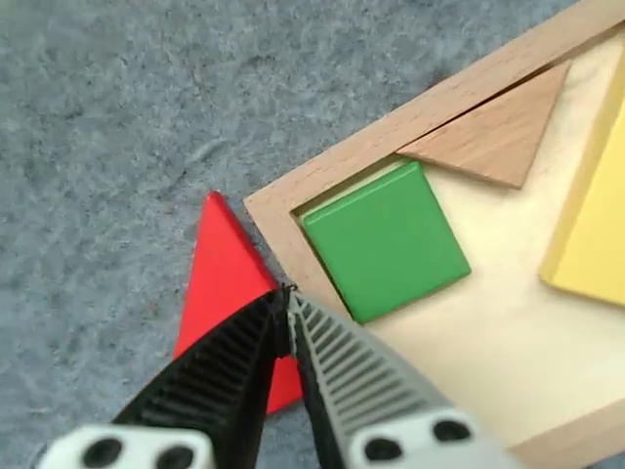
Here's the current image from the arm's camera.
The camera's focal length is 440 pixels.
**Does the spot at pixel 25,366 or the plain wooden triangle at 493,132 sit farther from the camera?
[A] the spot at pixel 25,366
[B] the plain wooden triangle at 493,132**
A

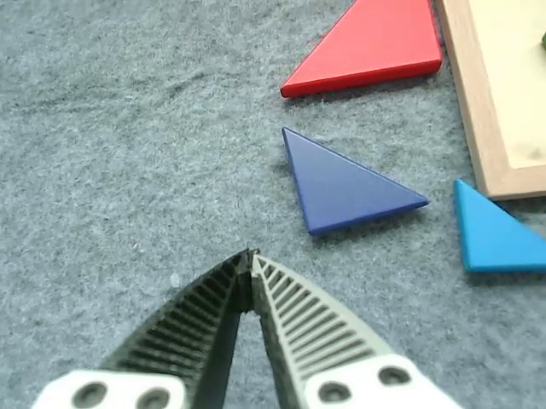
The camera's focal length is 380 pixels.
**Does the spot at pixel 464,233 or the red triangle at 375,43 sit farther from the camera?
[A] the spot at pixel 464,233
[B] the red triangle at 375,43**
B

